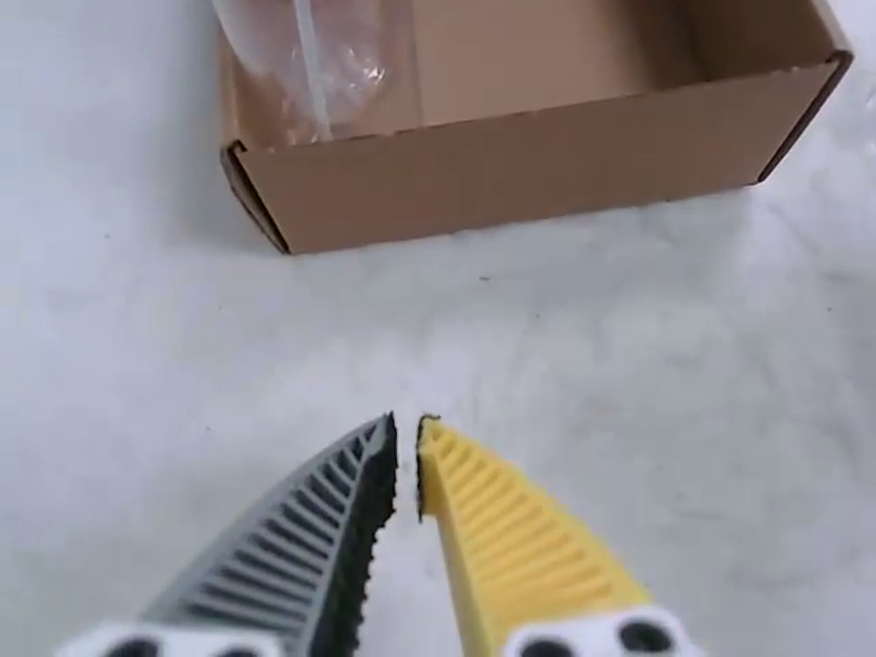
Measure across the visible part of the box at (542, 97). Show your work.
Real size ≈ 15.0 cm
Opposite edges: (227, 144), (850, 52)
Size in pixels = √((850 − 227)² + (144 − 52)²) = 630 px
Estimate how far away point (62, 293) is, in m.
0.19
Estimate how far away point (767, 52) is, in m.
0.17
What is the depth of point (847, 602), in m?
0.15
